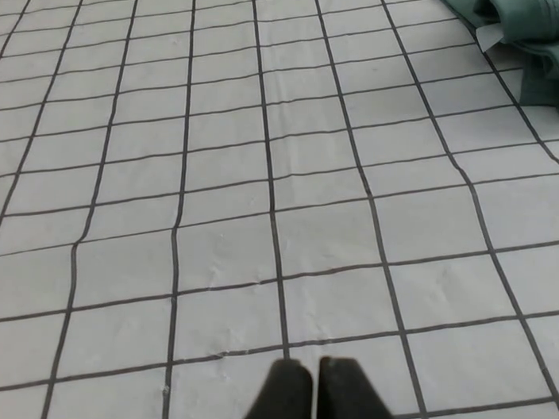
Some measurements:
From the camera's point of view, which is nearer: the spot at pixel (268, 78) or the spot at pixel (141, 328)?
the spot at pixel (141, 328)
Which of these two is further from the camera: the spot at pixel (145, 196), the spot at pixel (394, 37)?
the spot at pixel (394, 37)
Which lies at the greater depth: the spot at pixel (315, 336) or the spot at pixel (455, 145)?
the spot at pixel (455, 145)
How far off is the spot at pixel (291, 177) from whoever took this picture?
380 mm
How far are the spot at pixel (291, 177) and the spot at pixel (315, 336) from each other?
112 mm
Measure the spot at pixel (455, 145) to the spot at pixel (141, 328), straight line.
191 mm
